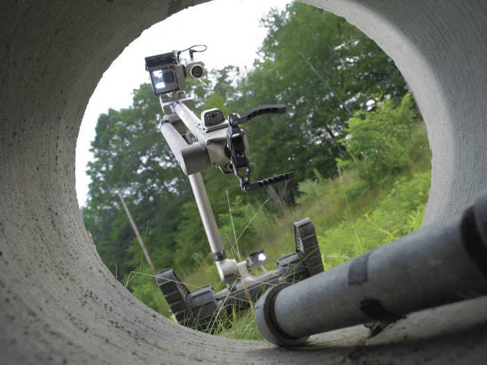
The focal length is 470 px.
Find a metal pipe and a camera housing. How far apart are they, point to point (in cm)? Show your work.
Metal pipe: pixel (206, 213), depth ≈ 147.3 cm
Camera housing: pixel (171, 71), depth ≈ 148.2 cm
Offset in the image plane ≈ 46.3 cm
Depth offset = 148.2 - 147.3 = 0.9 cm
Distance = √(offset in the image plane² + depth offset²) = √(46.3² + 0.9²) = 46.3 cm
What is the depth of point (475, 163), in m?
0.913
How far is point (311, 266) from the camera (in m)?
1.431
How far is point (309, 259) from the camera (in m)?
1.426
